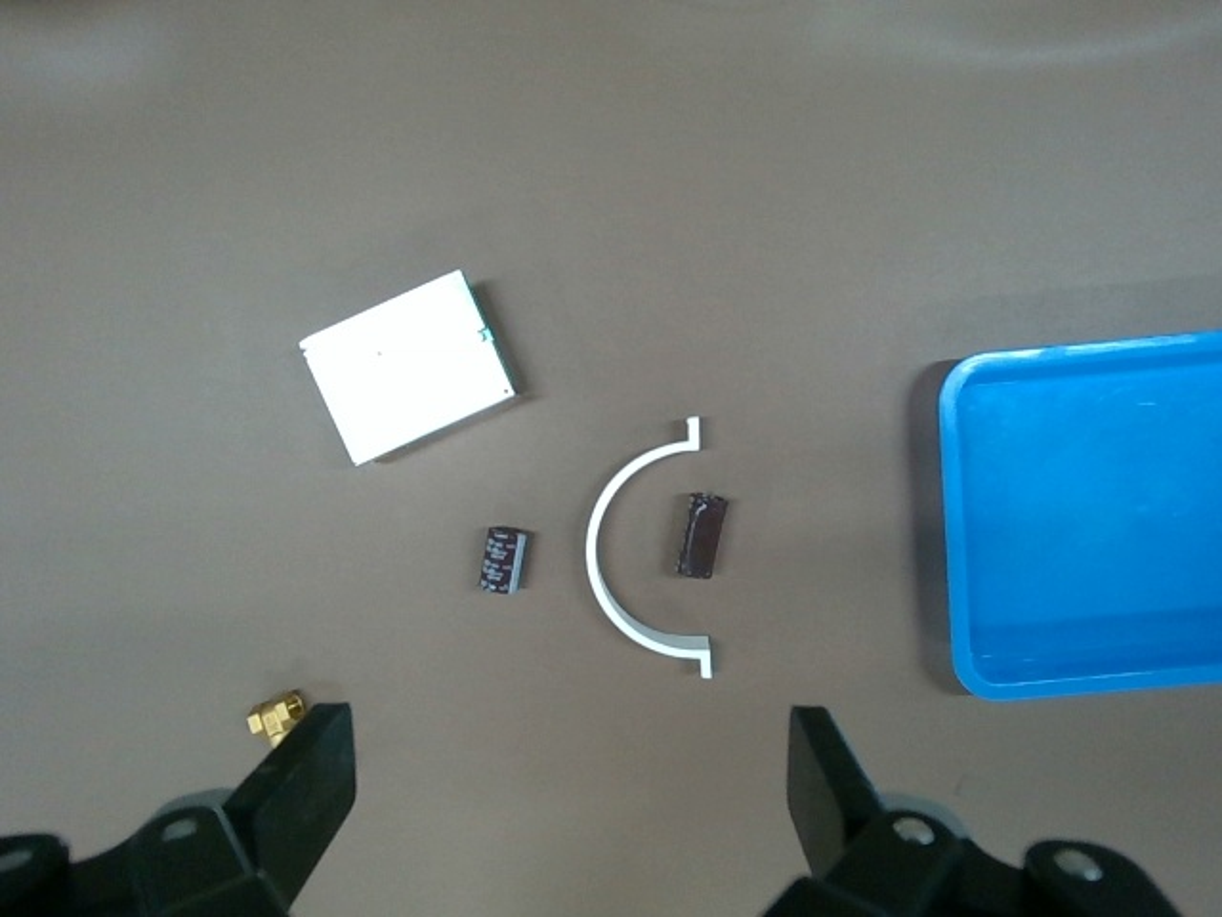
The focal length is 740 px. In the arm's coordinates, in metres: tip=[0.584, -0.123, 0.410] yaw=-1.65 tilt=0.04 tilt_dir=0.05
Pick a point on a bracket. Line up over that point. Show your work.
Bracket: at (594, 553)
Going straight down, the gripper lands at: (608, 521)
Gap right in the picture ≈ -0.010 m
Gap up in the picture ≈ -0.021 m
Picture right, in the arm's axes = (cos(yaw), sin(yaw)) = (cos(-1.65), sin(-1.65)) = (-0.079, -0.997)
Picture up, in the arm's axes = (-sin(yaw), cos(yaw)) = (0.997, -0.079)
Move = gap right * picture right + gap up * picture up = -0.010 * (-0.079, -0.997) + (-0.021) * (0.997, -0.079) = (-0.020, 0.012) m
New position = tip + move = (0.584, -0.123) + (-0.020, 0.012) = (0.564, -0.111) m
Length of the move = sqrt((-0.020)^2 + 0.012^2) = 0.023 m
Lined up before moving (within 0.02 m)? 0.023 >= 0.02, so no
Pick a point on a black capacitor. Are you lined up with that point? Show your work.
Black capacitor: at (506, 558)
Going straight down, the gripper lands at: (608, 521)
Gap right in the picture ≈ -0.076 m
Gap up in the picture ≈ -0.023 m
Picture right, in the arm's axes = (cos(yaw), sin(yaw)) = (cos(-1.65), sin(-1.65)) = (-0.079, -0.997)
Picture up, in the arm's axes = (-sin(yaw), cos(yaw)) = (0.997, -0.079)
Move = gap right * picture right + gap up * picture up = -0.076 * (-0.079, -0.997) + (-0.023) * (0.997, -0.079) = (-0.017, 0.078) m
New position = tip + move = (0.584, -0.123) + (-0.017, 0.078) = (0.567, -0.045) m
Length of the move = sqrt((-0.017)^2 + 0.078^2) = 0.080 m
Lined up (within 0.02 m)? 0.080 >= 0.02, so no
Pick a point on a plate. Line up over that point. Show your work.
Plate: at (409, 365)
Going straight down, the gripper lands at: (608, 521)
Gap right in the picture ≈ -0.140 m
Gap up in the picture ≈ 0.121 m
Picture right, in the arm's axes = (cos(yaw), sin(yaw)) = (cos(-1.65), sin(-1.65)) = (-0.079, -0.997)
Picture up, in the arm's axes = (-sin(yaw), cos(yaw)) = (0.997, -0.079)
Move = gap right * picture right + gap up * picture up = -0.140 * (-0.079, -0.997) + 0.121 * (0.997, -0.079) = (0.132, 0.130) m
New position = tip + move = (0.584, -0.123) + (0.132, 0.130) = (0.716, 0.007) m
Length of the move = sqrt(0.132^2 + 0.130^2) = 0.185 m
Lined up before moving (within 0.02 m)? 0.185 >= 0.02, so no
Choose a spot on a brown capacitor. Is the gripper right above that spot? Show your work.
Brown capacitor: at (699, 535)
Going straight down, the gripper lands at: (608, 521)
Gap right in the picture ≈ 0.069 m
Gap up in the picture ≈ -0.010 m
Picture right, in the arm's axes = (cos(yaw), sin(yaw)) = (cos(-1.65), sin(-1.65)) = (-0.079, -0.997)
Picture up, in the arm's axes = (-sin(yaw), cos(yaw)) = (0.997, -0.079)
Move = gap right * picture right + gap up * picture up = 0.069 * (-0.079, -0.997) + (-0.010) * (0.997, -0.079) = (-0.015, -0.068) m
New position = tip + move = (0.584, -0.123) + (-0.015, -0.068) = (0.569, -0.191) m
Length of the move = sqrt((-0.015)^2 + (-0.068)^2) = 0.070 m
Lined up (within 0.02 m)? 0.070 >= 0.02, so no
